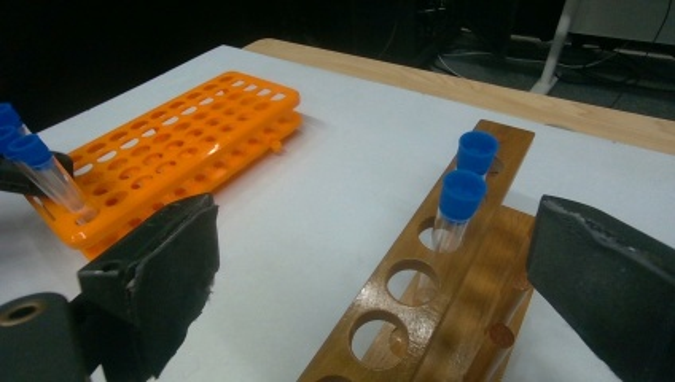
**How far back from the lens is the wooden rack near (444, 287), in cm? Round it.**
Approximately 15 centimeters.

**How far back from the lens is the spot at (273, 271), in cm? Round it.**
Approximately 26 centimeters.

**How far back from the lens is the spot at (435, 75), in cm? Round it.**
Approximately 50 centimeters.

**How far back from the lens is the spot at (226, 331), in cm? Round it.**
Approximately 23 centimeters.

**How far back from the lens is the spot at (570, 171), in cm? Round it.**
Approximately 31 centimeters.

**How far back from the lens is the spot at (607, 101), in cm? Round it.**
Approximately 146 centimeters.

